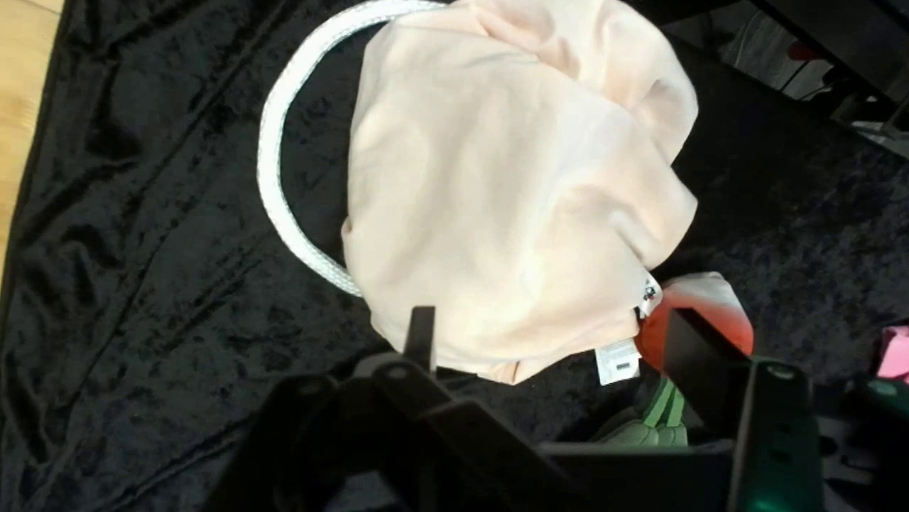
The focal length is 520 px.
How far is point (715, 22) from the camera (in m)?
0.350
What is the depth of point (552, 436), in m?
0.427
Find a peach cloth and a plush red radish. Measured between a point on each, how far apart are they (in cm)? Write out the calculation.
Peach cloth: at (497, 185), depth ≈ 28.3 cm
Plush red radish: at (724, 318), depth ≈ 34.1 cm
Difference in the image plane ≈ 17.2 cm
Depth difference = 34.1 − 28.3 = 5.8 cm
Total distance = √(difference in the image plane² + depth difference²) = √(17.2² + 5.8²) = 18.2 cm
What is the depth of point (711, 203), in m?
0.377
